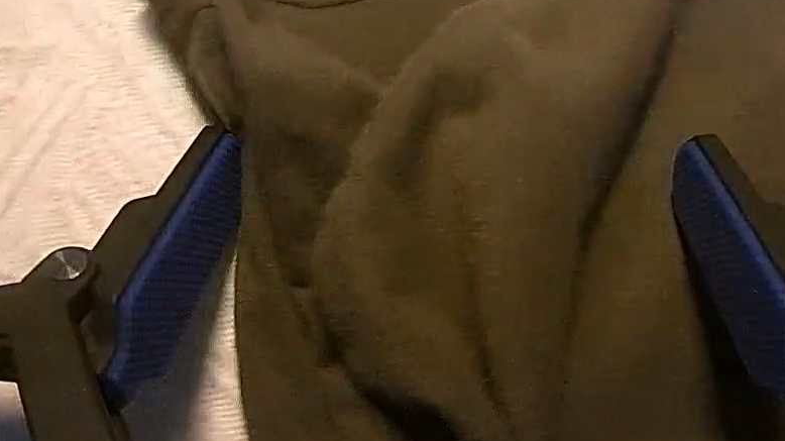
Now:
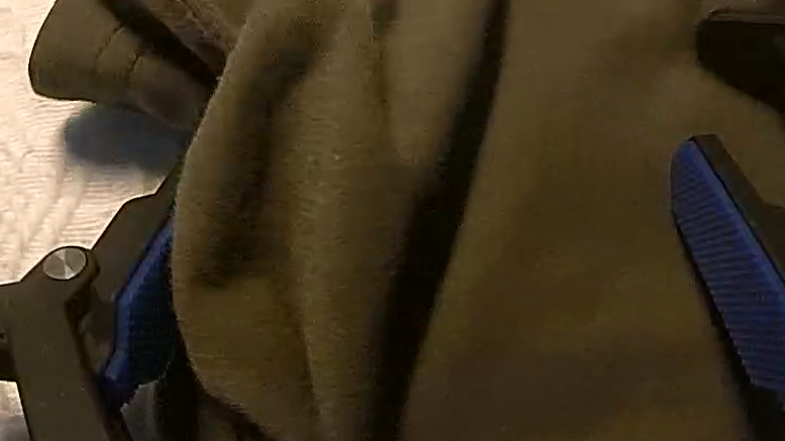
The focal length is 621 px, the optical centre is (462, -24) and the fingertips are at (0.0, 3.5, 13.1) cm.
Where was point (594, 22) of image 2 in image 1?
[737, 77]
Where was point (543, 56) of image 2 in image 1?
[692, 100]
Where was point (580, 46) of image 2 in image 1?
[725, 96]
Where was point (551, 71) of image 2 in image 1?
[699, 114]
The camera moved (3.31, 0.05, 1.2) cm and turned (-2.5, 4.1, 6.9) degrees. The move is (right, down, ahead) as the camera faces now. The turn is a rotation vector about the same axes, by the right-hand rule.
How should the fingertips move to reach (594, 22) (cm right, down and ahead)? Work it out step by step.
Match in image 1: (737, 77)
Lens distortion: too large to triangulate
Depth by eye ≈ 13.5 cm
Right of the camera = (x - centre x) × depth / focal length = (594 - 462) × 13.5 / 621 = 2.9 cm
Down from the camera = (y - centre y) × depth / focal length = (22 - (-24)) × 13.5 / 621 = 1.0 cm
Offset = (right, down, depth) - fingertips = (2.9, 1.0, 13.5) - (0.0, 3.5, 13.1) = (2.9, -2.5, 0.4) cm
Is that point where the fingertips would close? no
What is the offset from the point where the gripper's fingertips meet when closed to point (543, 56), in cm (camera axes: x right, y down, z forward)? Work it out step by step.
Match in image 1: (692, 100)
Lens distortion: too large to triangulate
Depth by eye ≈ 12.5 cm
Right of the camera = (x - centre x) × depth / focal length = (543 - 462) × 12.5 / 621 = 1.6 cm
Down from the camera = (y - centre y) × depth / focal length = (56 - (-24)) × 12.5 / 621 = 1.6 cm
Offset = (right, down, depth) - fingertips = (1.6, 1.6, 12.5) - (0.0, 3.5, 13.1) = (1.6, -1.9, -0.6) cm
Is that point where the fingertips would close? no
